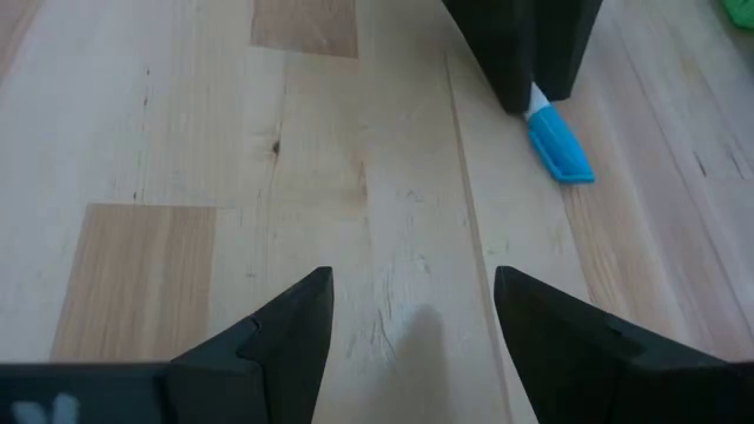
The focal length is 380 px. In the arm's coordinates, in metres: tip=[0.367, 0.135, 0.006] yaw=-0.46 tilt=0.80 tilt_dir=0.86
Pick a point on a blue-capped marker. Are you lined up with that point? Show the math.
Blue-capped marker: pixel (554, 139)
Spot straight below the gripper: (391, 296)
Gap right in the image ≈ 0.072 m
Gap up in the image ≈ 0.070 m
Image right, in the arm's axes = (cos(yaw), sin(yaw)) = (cos(-0.46), sin(-0.46)) = (0.896, -0.444)
Image up, in the arm's axes = (-sin(yaw), cos(yaw)) = (0.444, 0.896)
Move = gap right × image right + gap up × image up = 0.072 × (0.896, -0.444) + 0.070 × (0.444, 0.896) = (0.096, 0.031) m
New position = tip + move = (0.367, 0.135) + (0.096, 0.031) = (0.463, 0.166) m
Length of the move = √(0.096² + 0.031²) = 0.101 m
Lined up (within 0.02 m)? 0.101 ≥ 0.02, so no
